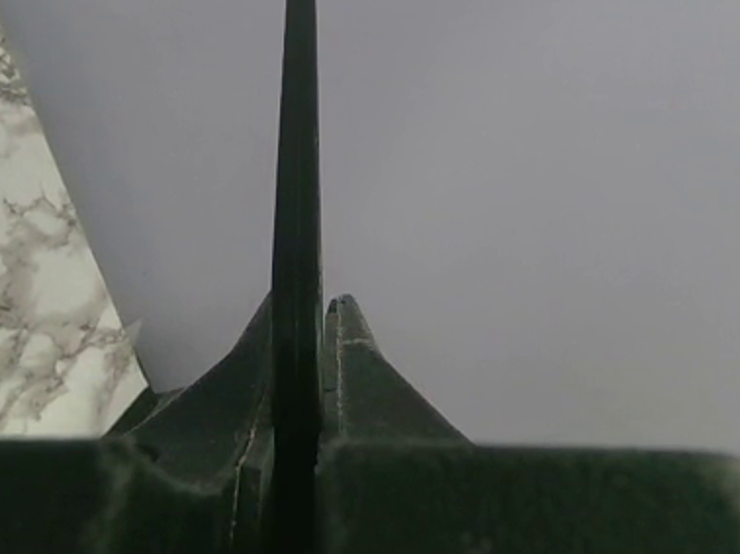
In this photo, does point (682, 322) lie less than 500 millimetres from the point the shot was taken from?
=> no
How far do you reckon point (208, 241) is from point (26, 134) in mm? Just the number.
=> 181
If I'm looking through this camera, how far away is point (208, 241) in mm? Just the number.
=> 701
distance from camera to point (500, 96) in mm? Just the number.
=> 635
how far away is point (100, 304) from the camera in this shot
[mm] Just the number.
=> 665
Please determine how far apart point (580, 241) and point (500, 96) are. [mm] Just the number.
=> 144
